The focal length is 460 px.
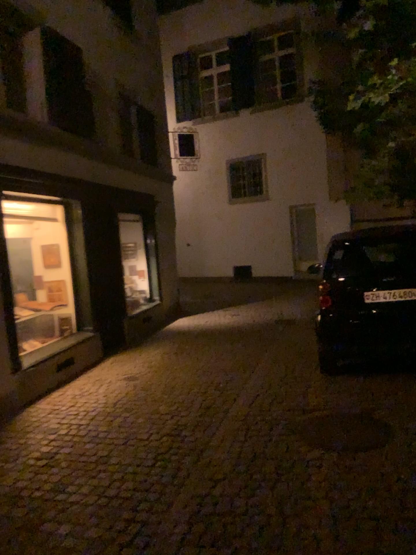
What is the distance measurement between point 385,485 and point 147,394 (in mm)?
2604

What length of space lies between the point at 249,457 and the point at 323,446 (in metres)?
0.55

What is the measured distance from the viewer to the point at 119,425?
407cm

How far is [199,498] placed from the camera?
114 inches

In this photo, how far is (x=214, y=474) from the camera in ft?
10.3

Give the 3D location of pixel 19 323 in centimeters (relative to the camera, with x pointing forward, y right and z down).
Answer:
(485, -196, 54)

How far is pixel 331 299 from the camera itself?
490cm

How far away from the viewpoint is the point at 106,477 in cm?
321

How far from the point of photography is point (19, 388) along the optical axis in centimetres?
468

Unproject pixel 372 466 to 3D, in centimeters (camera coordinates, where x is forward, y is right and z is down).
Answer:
(303, 108, 127)

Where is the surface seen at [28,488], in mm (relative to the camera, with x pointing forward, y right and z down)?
(3125, -1203, 1454)

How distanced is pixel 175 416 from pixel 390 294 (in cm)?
243

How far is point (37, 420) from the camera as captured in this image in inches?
167

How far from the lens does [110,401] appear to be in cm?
464

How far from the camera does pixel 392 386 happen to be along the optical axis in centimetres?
434
